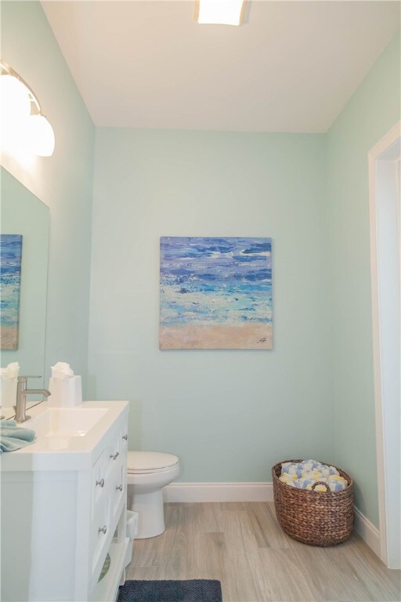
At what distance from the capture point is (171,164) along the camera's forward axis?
2.94 metres

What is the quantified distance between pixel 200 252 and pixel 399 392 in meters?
1.57

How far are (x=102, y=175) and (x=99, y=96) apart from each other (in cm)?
54

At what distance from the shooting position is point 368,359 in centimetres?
229

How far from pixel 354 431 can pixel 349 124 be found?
199cm

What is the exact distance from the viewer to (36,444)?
1287 millimetres

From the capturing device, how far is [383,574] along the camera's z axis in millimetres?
1945

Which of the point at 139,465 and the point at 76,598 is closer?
the point at 76,598

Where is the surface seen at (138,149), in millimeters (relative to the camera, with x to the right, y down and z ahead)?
(-468, -1138, 2936)

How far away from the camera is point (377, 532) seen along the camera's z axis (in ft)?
7.00

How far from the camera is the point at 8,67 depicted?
4.60 ft

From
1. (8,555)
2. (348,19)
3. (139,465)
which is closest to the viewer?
(8,555)

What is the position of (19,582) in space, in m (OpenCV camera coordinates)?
(-0.53, 0.83, 1.15)

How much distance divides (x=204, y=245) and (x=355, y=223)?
3.39 feet

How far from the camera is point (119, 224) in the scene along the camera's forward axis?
2.90m

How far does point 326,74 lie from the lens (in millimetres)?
2332

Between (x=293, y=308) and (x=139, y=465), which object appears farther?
(x=293, y=308)

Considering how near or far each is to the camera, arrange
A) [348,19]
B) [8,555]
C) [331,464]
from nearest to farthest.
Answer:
[8,555] < [348,19] < [331,464]

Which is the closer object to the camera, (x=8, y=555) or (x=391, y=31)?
(x=8, y=555)

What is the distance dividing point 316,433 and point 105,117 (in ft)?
8.98

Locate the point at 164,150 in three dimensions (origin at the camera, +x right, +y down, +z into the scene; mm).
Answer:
(-274, -1129, 2941)

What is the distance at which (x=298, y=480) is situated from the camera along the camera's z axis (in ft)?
7.77

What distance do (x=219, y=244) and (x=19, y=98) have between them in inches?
65.7
